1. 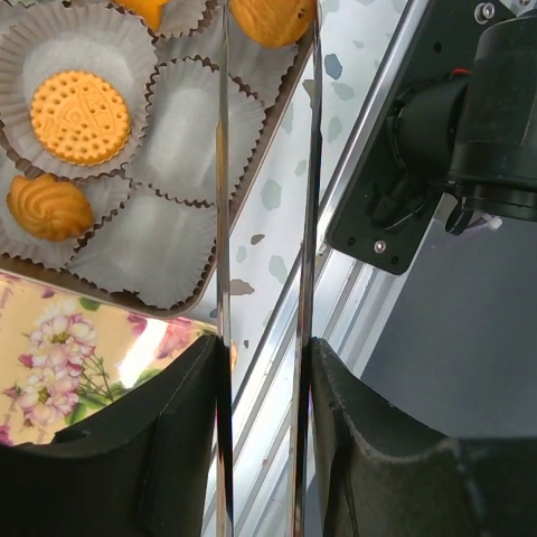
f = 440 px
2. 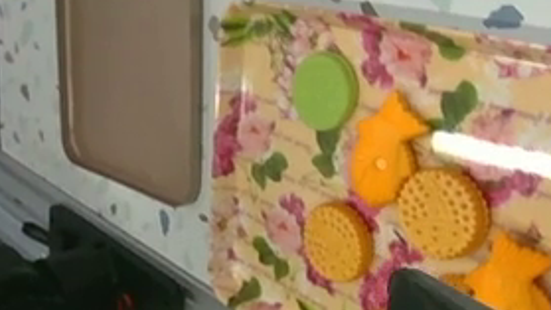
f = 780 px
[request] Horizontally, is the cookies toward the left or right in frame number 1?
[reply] Left.
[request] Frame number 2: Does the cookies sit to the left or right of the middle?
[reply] Right.
